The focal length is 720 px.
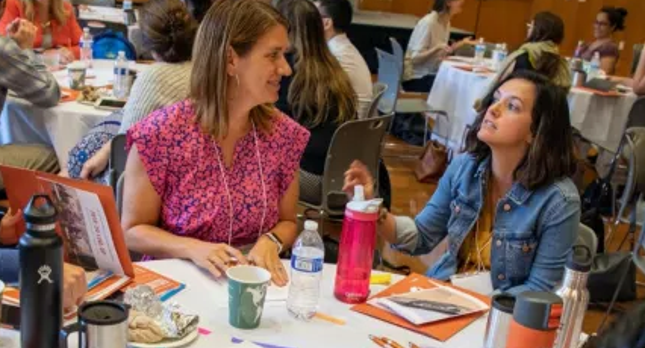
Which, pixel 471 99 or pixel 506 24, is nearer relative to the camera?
pixel 471 99

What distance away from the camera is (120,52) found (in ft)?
15.3

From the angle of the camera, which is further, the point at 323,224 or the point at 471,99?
the point at 471,99

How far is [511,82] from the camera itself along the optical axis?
2308 millimetres

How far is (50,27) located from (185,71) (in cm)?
247

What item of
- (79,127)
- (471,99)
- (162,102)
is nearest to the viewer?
(162,102)

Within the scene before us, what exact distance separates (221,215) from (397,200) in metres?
3.18

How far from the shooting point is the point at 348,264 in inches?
69.8

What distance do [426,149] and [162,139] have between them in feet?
13.1

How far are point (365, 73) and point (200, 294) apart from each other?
3.21 m

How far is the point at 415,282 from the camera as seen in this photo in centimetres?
194

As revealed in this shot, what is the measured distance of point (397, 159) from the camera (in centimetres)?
631

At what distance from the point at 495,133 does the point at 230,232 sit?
2.88ft

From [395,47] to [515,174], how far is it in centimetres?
406

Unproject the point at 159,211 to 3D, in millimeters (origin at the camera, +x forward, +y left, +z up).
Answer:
(2191, 479, -109)

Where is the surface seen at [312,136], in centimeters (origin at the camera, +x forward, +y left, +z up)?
(358, 5, 18)

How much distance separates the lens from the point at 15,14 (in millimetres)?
5091

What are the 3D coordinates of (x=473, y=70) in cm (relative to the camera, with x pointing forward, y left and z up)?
(621, -131, 90)

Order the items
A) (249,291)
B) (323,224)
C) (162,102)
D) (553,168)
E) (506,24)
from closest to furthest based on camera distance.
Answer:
1. (249,291)
2. (553,168)
3. (162,102)
4. (323,224)
5. (506,24)

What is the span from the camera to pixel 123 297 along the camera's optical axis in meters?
1.67

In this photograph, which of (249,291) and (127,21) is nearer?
(249,291)

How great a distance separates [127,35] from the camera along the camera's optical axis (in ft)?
18.0

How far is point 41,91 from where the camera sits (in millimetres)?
3514
